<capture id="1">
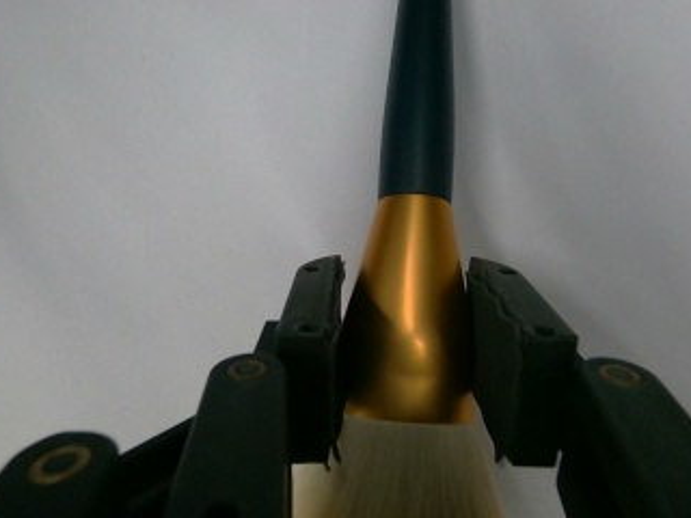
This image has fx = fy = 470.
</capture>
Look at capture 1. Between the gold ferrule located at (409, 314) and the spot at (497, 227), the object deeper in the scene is the spot at (497, 227).
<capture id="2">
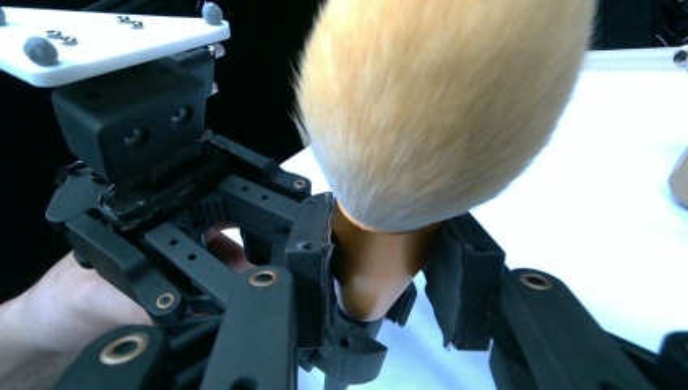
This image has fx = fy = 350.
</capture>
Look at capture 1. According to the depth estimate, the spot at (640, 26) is 4.8 inches from the camera.
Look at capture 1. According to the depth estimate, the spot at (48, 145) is 5.7 inches from the camera.
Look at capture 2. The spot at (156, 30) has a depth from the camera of 4.4 inches.
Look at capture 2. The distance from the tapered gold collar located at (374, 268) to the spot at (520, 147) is 1.7 inches.
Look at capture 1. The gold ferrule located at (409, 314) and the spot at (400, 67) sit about 1.9 inches from each other.
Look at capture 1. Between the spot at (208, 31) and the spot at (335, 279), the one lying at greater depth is the spot at (208, 31).
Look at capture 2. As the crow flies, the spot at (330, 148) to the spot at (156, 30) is 3.5 inches.
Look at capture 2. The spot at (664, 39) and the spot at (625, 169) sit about 52.1 inches from each other.
